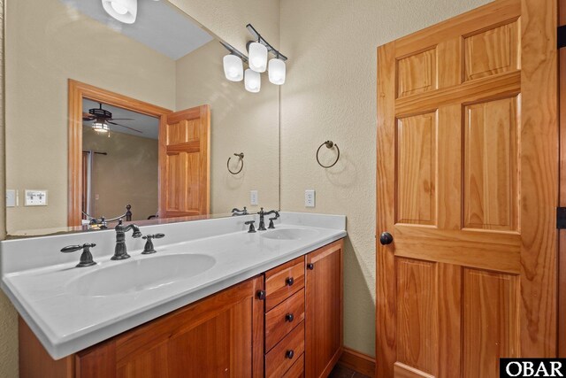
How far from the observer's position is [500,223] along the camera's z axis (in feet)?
3.47

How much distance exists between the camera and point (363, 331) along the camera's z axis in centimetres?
150

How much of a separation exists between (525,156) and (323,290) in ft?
3.58

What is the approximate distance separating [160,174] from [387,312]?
4.58 feet

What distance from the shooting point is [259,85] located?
179 centimetres

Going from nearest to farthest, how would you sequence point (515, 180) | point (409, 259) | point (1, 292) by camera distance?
point (1, 292), point (515, 180), point (409, 259)

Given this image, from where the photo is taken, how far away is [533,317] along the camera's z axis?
979 mm

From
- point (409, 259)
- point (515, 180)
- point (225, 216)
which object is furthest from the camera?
point (225, 216)

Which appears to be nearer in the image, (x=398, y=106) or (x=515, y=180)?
(x=515, y=180)

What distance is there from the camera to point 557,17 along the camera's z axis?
0.96 metres

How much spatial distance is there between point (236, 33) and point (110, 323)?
1661 millimetres

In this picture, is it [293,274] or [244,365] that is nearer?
[244,365]

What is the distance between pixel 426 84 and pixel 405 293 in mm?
1090

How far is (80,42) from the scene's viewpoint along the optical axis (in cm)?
88

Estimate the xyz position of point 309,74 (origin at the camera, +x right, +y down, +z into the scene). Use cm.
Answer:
(19, -83, 174)

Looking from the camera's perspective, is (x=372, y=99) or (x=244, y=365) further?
(x=372, y=99)

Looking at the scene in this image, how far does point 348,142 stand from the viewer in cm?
155

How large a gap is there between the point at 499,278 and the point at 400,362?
0.66 m

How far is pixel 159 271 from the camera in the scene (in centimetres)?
96

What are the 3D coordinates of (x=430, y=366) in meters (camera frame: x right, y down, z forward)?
(0.73, 0.88, 1.19)

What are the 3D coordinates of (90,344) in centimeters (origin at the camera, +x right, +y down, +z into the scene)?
(-36, 29, 45)

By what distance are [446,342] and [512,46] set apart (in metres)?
1.36

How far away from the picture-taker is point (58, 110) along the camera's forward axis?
0.83 m
